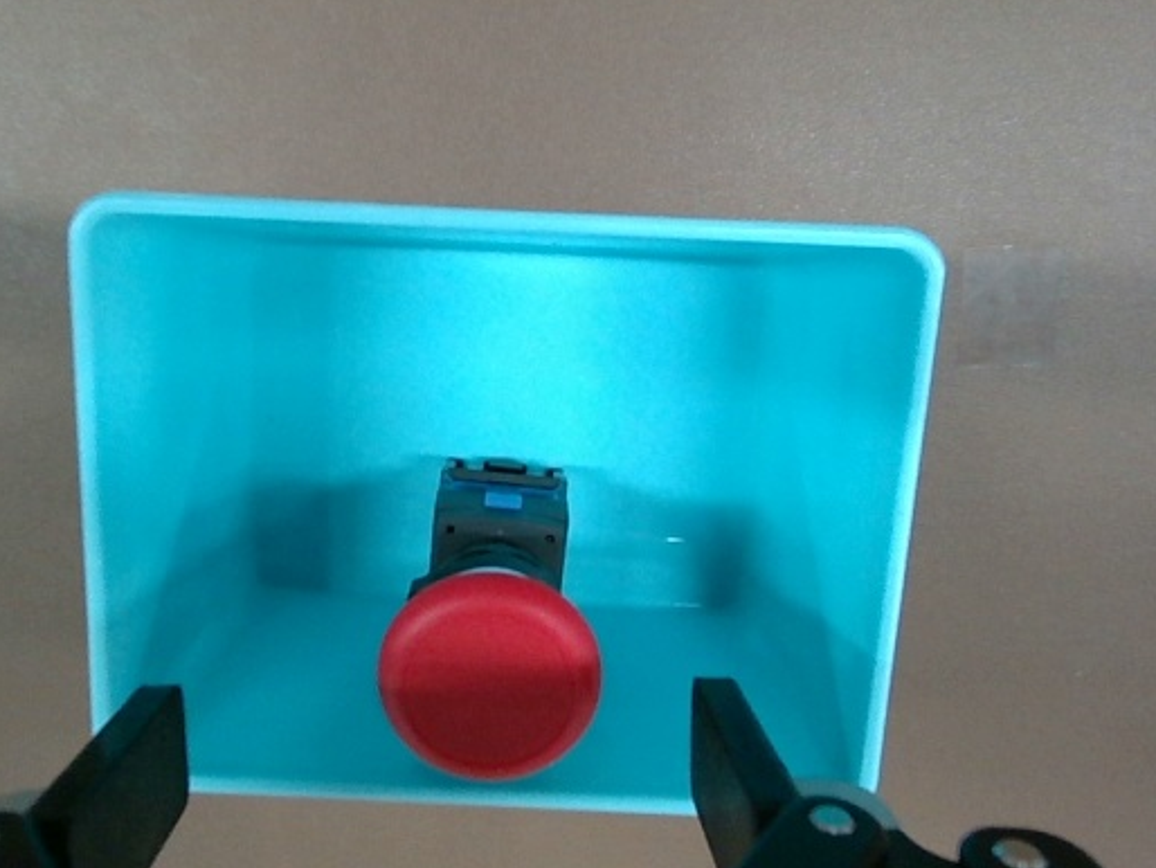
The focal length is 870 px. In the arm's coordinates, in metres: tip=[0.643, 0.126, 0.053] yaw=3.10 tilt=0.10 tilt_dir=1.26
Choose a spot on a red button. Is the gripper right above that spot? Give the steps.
Red button: at (491, 680)
Spot straight below the gripper: (442, 703)
Error right in the picture ≈ 0.010 m
Error up in the picture ≈ 0.008 m
Picture right, in the arm's axes = (cos(yaw), sin(yaw)) = (cos(3.10), sin(3.10)) = (-0.999, 0.042)
Picture up, in the arm's axes = (-sin(yaw), cos(yaw)) = (-0.042, -0.999)
Move = error right × picture right + error up × picture up = 0.010 × (-0.999, 0.042) + 0.008 × (-0.042, -0.999) = (-0.010, -0.008) m
Goal = tip + move = (0.643, 0.126) + (-0.010, -0.008) = (0.633, 0.118) m
Distance to move = √((-0.010)² + (-0.008)²) = 0.013 m
Lined up (within 0.02 m)? 0.013 < 0.02, so yes
